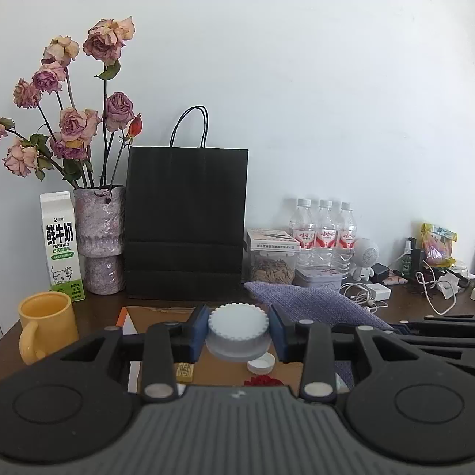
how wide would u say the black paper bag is 24.8 cm
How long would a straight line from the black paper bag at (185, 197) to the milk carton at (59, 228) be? 27.2 cm
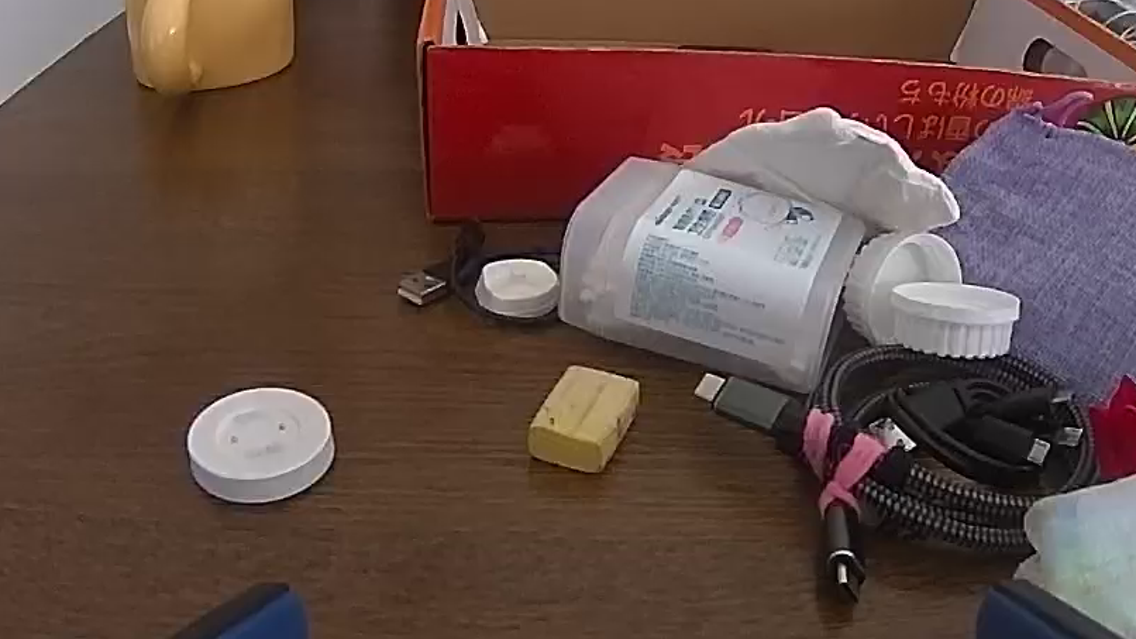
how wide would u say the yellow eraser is 2.4 cm
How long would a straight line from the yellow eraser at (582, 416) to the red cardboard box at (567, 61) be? 14.7 cm
